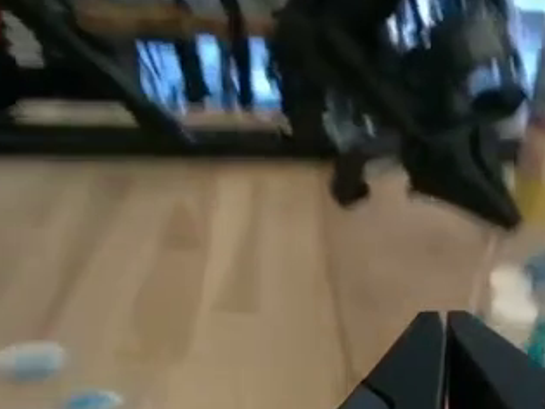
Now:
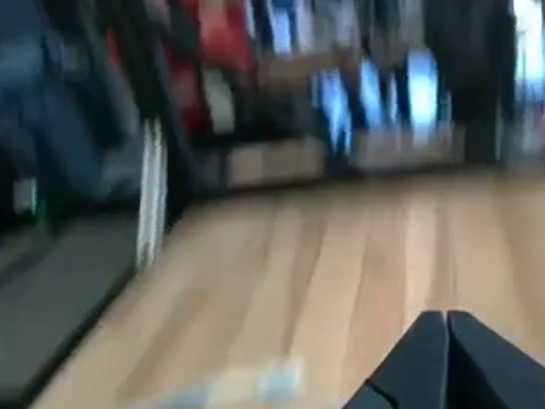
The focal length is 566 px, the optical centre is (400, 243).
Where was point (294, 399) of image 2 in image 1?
[55, 374]
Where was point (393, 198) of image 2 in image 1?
[204, 176]
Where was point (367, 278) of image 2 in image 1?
[165, 251]
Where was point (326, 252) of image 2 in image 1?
[120, 220]
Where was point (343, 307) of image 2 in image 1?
[131, 280]
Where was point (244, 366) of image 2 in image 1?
out of view
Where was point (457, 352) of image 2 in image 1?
on the gripper
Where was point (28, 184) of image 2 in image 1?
out of view
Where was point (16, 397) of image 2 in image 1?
out of view
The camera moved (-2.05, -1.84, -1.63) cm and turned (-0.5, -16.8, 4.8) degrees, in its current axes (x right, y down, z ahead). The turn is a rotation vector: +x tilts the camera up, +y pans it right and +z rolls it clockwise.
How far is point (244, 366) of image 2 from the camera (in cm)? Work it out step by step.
Same point in image 1: out of view, so can't triangulate
Depth ≈ 41.7 cm
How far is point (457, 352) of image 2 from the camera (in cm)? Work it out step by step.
Same point in image 1: it moves with the camera, so can't triangulate
Depth ≈ 8.9 cm
